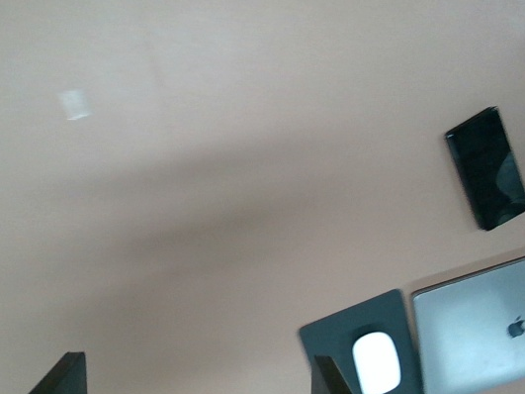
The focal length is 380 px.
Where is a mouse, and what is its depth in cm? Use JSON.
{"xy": [376, 359], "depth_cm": 56.1}
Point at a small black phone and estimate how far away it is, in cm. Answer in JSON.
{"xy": [481, 153], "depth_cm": 50.0}
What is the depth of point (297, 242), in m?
0.506
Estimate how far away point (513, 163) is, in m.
0.510
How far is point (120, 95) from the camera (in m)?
0.430
